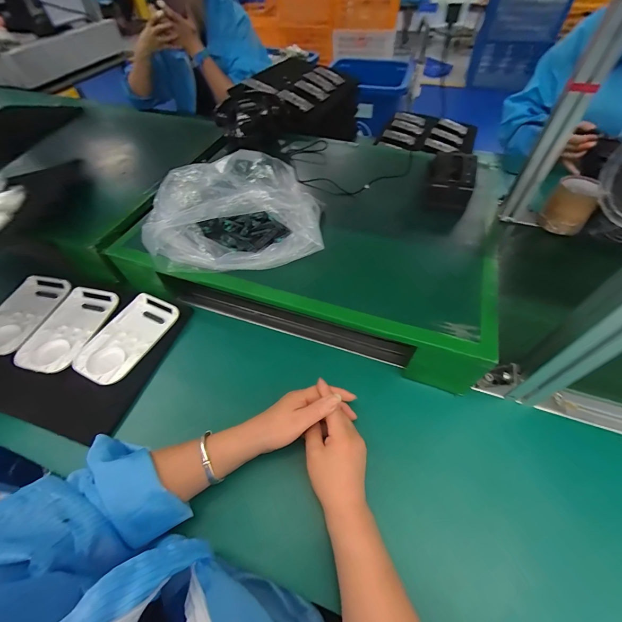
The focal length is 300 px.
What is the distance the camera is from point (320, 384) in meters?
0.390

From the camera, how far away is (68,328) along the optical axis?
1.707 ft

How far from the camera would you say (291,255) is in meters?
0.453

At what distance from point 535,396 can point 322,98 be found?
2.706ft

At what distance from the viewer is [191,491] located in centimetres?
35.5

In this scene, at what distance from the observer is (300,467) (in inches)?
15.34

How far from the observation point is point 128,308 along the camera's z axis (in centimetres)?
53.6

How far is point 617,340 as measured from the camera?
0.300 m

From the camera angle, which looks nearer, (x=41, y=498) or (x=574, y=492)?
(x=41, y=498)

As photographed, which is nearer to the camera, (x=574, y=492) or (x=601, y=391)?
(x=574, y=492)

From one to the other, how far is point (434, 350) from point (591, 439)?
25.5 cm

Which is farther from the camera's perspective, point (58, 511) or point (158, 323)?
point (158, 323)

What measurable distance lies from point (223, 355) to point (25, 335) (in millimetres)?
341

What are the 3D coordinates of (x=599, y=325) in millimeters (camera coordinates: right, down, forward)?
(280, 14, 294)

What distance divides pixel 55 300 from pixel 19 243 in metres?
0.109

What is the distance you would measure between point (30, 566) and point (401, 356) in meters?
0.463

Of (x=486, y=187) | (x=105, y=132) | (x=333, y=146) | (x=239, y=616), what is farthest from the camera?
(x=105, y=132)

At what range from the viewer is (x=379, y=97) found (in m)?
1.448

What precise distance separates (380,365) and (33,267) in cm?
65.6

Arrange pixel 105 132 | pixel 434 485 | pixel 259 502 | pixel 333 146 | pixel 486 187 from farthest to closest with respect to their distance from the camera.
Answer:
pixel 105 132
pixel 333 146
pixel 486 187
pixel 434 485
pixel 259 502

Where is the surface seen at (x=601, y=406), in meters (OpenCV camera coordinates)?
(0.410, 0.136, 0.428)

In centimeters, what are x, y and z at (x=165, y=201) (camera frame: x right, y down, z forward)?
(-19.6, -14.7, 40.8)

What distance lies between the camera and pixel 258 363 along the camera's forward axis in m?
0.492
